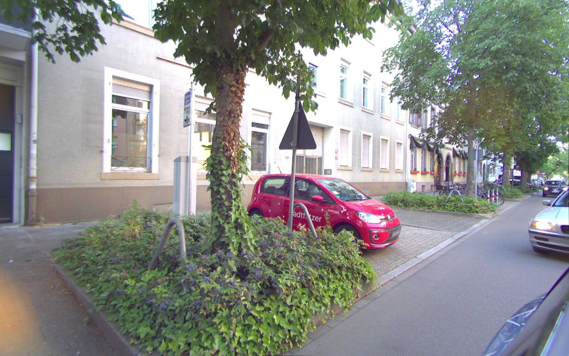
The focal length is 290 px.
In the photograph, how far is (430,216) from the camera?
35.2ft

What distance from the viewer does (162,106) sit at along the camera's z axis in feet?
28.4

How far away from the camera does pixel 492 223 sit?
9.57 metres

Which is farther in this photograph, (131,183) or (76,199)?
(131,183)

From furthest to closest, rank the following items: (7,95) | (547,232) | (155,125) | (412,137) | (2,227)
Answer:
(412,137) → (155,125) → (7,95) → (2,227) → (547,232)

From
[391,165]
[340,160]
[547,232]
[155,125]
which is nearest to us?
[547,232]

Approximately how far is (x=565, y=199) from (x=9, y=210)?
1248 centimetres

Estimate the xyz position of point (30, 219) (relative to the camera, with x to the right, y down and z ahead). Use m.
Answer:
(-5.46, 0.94, 6.41)

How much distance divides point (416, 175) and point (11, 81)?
24.4m

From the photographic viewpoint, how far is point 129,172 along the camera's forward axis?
316 inches

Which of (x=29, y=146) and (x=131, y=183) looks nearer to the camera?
(x=29, y=146)

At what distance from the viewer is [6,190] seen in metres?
6.71

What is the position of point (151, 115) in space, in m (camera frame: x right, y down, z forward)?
(-3.77, -1.66, 8.58)

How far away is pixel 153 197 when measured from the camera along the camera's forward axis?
8.45m

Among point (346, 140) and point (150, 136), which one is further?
point (346, 140)

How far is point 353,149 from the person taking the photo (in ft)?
54.4

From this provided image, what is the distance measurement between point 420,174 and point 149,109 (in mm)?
22315

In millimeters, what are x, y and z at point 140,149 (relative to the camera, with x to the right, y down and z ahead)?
(-4041, -700, 8451)

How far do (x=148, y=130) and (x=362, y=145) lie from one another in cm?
1227

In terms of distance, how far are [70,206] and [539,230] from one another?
10076mm

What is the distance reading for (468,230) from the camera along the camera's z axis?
8354 millimetres

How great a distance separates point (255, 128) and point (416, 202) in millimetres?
7733

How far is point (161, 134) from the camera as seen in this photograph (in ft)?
28.4
